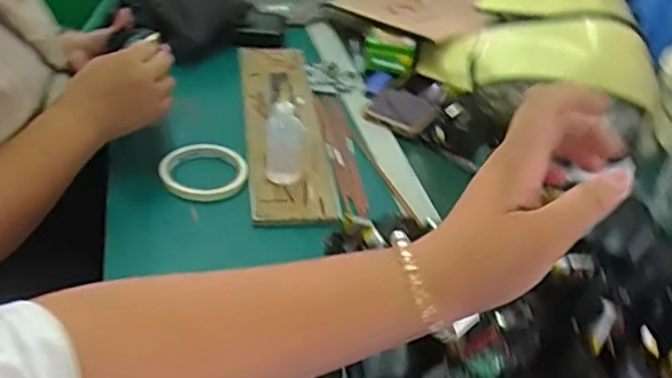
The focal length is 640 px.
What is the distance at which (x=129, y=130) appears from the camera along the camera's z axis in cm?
67.9

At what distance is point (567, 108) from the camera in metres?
0.337

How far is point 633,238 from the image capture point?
476mm

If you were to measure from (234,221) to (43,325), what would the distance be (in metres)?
0.390

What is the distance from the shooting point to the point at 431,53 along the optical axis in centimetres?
98.9

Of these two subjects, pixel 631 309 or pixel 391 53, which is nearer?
pixel 631 309

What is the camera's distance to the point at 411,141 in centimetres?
82.5

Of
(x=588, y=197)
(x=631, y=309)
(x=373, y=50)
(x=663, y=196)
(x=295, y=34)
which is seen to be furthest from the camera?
(x=295, y=34)

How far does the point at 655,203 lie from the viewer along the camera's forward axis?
75.6 centimetres

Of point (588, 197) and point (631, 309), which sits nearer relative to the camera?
point (588, 197)

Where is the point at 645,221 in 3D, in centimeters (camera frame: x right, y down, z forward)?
(23.0, 2.5, 48.9)

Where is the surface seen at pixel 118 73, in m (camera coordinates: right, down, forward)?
(-0.216, -0.114, 0.637)

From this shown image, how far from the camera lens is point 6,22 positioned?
2.112 ft

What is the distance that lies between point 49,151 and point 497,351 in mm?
452

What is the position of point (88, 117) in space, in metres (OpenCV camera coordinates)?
(-0.248, -0.072, 0.639)

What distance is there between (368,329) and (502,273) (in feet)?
0.239

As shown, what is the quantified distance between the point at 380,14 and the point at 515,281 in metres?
0.811

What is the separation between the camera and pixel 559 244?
316 millimetres

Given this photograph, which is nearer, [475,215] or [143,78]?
[475,215]

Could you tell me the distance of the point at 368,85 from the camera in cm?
91.1

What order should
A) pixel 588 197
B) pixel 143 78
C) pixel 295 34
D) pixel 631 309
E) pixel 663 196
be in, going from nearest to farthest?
pixel 588 197 < pixel 631 309 < pixel 143 78 < pixel 663 196 < pixel 295 34

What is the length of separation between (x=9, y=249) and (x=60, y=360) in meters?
0.359

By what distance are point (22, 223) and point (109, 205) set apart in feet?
0.272
